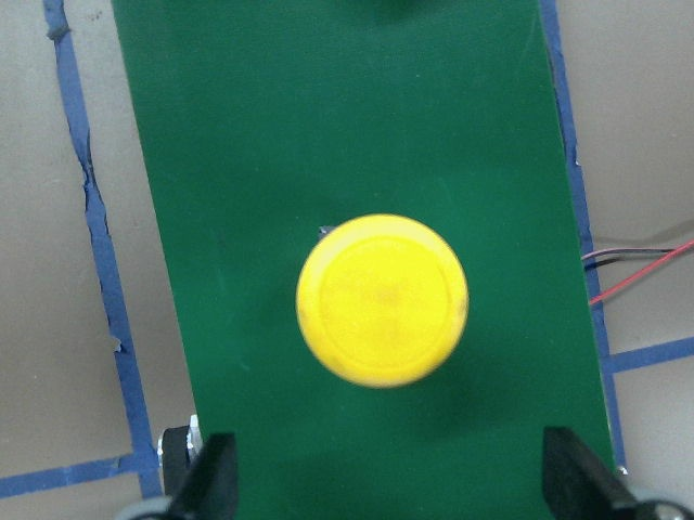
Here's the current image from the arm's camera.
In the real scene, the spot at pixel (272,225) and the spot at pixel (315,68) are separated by 5.7 centimeters, point to point.
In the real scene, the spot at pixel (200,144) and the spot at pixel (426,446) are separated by 13.6 centimeters, point to point.
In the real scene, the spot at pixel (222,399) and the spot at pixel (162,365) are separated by 8.6 centimeters, point to point.
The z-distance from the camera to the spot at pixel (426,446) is 18.6 centimeters.
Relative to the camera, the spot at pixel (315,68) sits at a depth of 17.7 centimeters.
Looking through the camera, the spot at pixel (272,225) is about 17.8 centimeters away.
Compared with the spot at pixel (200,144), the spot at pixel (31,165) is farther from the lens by 6.7 centimeters.
